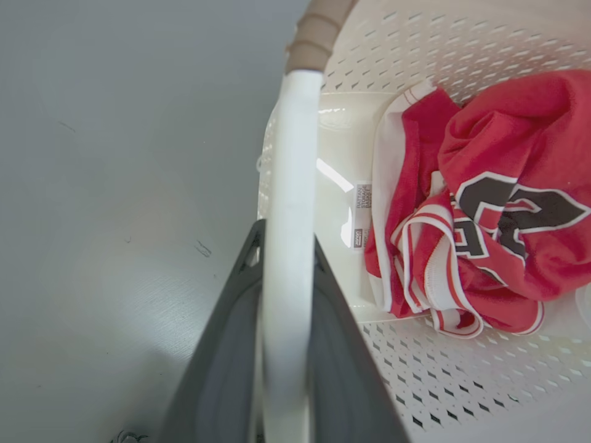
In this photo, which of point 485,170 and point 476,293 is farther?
point 476,293

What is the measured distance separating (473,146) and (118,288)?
0.276 meters

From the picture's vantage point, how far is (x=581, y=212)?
15.2cm

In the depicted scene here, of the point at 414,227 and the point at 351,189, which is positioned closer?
the point at 414,227

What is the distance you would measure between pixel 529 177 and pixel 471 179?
0.027 metres

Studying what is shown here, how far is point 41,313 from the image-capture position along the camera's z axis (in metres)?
0.229

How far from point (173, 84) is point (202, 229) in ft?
0.399

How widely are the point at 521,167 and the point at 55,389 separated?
37.7 centimetres

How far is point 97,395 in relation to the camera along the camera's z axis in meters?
0.255

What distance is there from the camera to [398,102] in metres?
0.194

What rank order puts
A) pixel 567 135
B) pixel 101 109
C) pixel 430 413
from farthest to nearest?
pixel 101 109, pixel 430 413, pixel 567 135

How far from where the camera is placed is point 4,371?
0.742 feet

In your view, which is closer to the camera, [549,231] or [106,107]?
[549,231]

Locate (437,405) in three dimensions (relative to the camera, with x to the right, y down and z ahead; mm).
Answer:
(84, 109, 183)

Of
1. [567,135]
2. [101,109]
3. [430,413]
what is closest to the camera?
[567,135]

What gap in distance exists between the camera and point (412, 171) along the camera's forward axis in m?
0.199

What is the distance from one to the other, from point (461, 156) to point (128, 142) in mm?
232

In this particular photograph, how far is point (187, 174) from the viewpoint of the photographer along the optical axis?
0.807ft

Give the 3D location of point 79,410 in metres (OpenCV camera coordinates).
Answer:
(-0.194, 0.171, 0.252)

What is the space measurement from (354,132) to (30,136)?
0.798 ft

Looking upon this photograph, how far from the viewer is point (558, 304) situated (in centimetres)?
20.6

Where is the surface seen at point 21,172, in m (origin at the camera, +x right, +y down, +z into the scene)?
(-0.210, -0.037, 0.207)

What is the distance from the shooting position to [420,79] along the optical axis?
0.188m
